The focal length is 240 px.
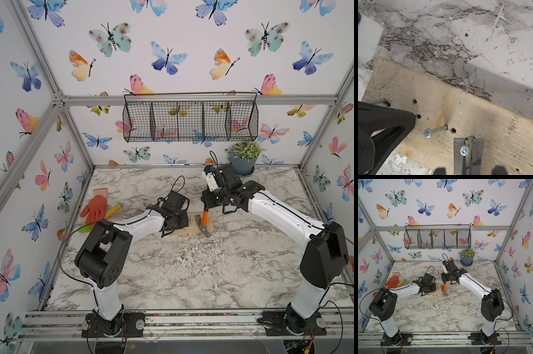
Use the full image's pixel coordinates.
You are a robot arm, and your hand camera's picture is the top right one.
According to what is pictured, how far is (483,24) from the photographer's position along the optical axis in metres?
0.286

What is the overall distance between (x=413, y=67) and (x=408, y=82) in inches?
1.83

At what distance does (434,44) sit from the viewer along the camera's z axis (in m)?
0.304

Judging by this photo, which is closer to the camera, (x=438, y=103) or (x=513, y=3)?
(x=438, y=103)

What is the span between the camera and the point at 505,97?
0.273 meters

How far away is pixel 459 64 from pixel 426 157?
0.105 m

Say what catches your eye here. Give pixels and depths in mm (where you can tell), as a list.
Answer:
- wooden board (512, 129): 232 mm
- nail (465, 150)

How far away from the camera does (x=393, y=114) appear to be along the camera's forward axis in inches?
8.73

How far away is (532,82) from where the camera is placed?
0.871ft

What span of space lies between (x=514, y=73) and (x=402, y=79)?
127mm

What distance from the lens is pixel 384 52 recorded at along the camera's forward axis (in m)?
0.324

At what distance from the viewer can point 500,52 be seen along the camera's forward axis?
0.278 metres

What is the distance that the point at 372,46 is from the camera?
0.162 meters

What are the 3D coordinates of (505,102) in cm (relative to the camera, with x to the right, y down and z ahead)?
(7.0, 1.5, 27.2)

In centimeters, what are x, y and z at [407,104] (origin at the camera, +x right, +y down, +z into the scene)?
(-3.9, 1.5, 26.5)

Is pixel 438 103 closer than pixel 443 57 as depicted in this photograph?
Yes

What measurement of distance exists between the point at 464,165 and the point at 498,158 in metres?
0.128
